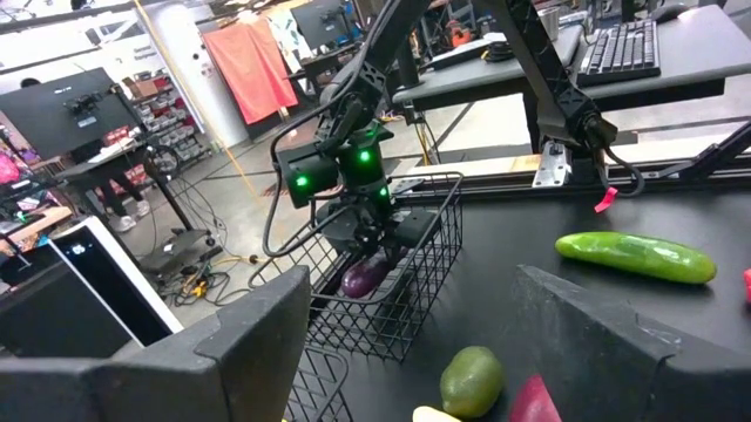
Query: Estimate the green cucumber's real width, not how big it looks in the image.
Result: 4.3 centimetres.
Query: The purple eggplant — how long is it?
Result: 7.9 centimetres.
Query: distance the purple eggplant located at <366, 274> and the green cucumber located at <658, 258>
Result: 36.2 centimetres.
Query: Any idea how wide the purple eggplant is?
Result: 4.3 centimetres.
